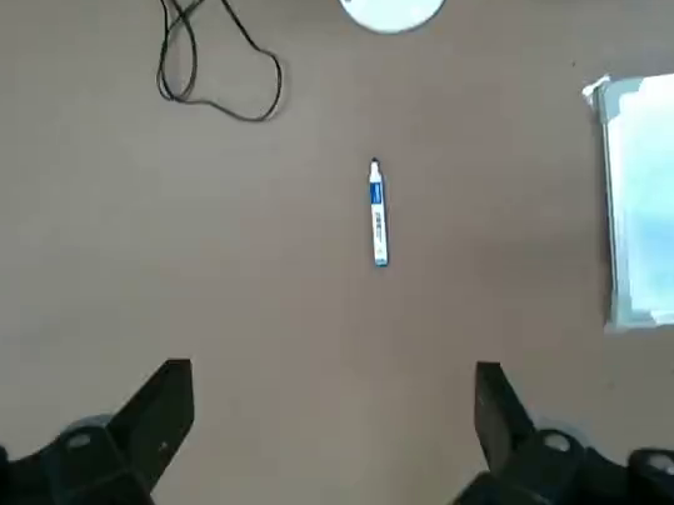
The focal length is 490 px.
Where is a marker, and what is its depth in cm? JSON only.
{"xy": [378, 215], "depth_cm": 60.8}
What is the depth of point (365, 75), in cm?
59.8
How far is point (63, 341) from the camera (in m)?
0.680
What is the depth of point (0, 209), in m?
0.669
